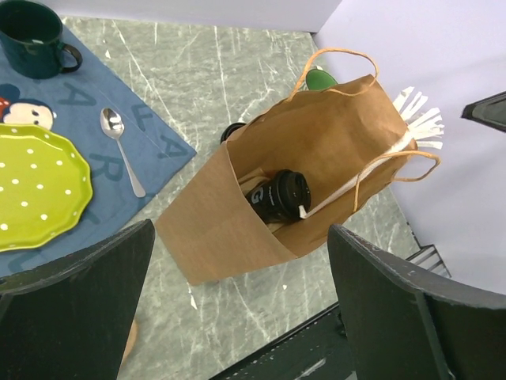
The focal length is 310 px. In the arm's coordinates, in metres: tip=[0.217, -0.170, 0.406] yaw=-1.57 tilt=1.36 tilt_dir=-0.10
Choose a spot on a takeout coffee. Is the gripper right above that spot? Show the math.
Takeout coffee: pixel (277, 198)
Spot straight below the gripper: (131, 304)
Gap right in the image ≈ 0.185 m
Gap up in the image ≈ 0.167 m
Image right, in the arm's axes = (cos(yaw), sin(yaw)) = (cos(-1.57), sin(-1.57)) = (0.001, -1.000)
Image up, in the arm's axes = (-sin(yaw), cos(yaw)) = (1.000, 0.001)
Move = gap right × image right + gap up × image up = 0.185 × (0.001, -1.000) + 0.167 × (1.000, 0.001) = (0.167, -0.185) m
New position = tip + move = (0.217, -0.170) + (0.167, -0.185) = (0.384, -0.355) m
Distance to move = √(0.167² + (-0.185)²) = 0.249 m
Lined up (within 0.02 m)? 0.249 ≥ 0.02, so no
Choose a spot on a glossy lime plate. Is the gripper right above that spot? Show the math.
Glossy lime plate: pixel (46, 191)
Spot straight below the gripper: (131, 304)
Gap right in the image ≈ -0.150 m
Gap up in the image ≈ 0.148 m
Image right, in the arm's axes = (cos(yaw), sin(yaw)) = (cos(-1.57), sin(-1.57)) = (0.001, -1.000)
Image up, in the arm's axes = (-sin(yaw), cos(yaw)) = (1.000, 0.001)
Move = gap right × image right + gap up × image up = -0.150 × (0.001, -1.000) + 0.148 × (1.000, 0.001) = (0.148, 0.150) m
New position = tip + move = (0.217, -0.170) + (0.148, 0.150) = (0.365, -0.020) m
Distance to move = √(0.148² + 0.150²) = 0.211 m
Lined up (within 0.02 m)? 0.211 ≥ 0.02, so no
